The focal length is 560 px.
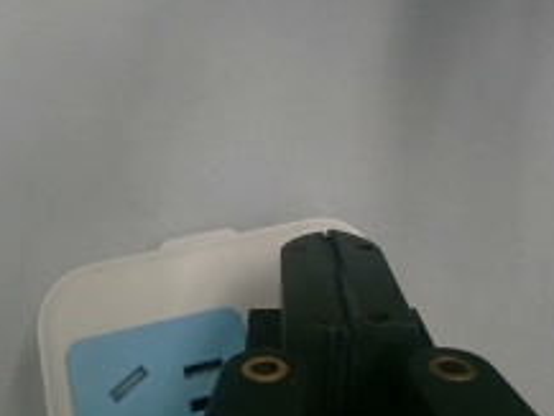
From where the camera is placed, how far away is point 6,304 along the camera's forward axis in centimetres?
13.4

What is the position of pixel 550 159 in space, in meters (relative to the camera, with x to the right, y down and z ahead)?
(0.080, -0.014, 0.164)

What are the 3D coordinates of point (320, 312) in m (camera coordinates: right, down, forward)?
(0.006, 0.015, 0.078)

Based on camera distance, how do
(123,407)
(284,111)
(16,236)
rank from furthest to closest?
1. (284,111)
2. (16,236)
3. (123,407)

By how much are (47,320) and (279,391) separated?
0.06 metres

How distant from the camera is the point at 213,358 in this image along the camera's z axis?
10.6 cm

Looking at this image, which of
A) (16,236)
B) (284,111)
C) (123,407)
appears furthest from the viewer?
(284,111)

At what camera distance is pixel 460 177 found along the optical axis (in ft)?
0.52

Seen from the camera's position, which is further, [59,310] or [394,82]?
[394,82]

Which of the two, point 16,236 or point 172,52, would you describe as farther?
point 172,52

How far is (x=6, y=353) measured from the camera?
0.428 feet

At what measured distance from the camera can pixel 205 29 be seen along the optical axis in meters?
0.17

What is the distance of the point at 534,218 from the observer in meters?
0.16

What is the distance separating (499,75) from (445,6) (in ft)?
0.09

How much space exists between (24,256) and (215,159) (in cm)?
5.5

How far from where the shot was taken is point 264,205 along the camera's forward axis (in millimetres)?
151

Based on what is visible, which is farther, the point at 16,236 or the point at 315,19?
the point at 315,19

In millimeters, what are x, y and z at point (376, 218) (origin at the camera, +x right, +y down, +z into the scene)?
(27, 3, 152)

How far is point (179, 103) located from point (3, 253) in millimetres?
62

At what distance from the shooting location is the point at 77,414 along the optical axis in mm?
100

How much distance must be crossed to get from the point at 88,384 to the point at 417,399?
6.6 centimetres

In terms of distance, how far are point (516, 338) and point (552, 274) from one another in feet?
0.07

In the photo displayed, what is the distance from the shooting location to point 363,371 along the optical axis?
7.2cm
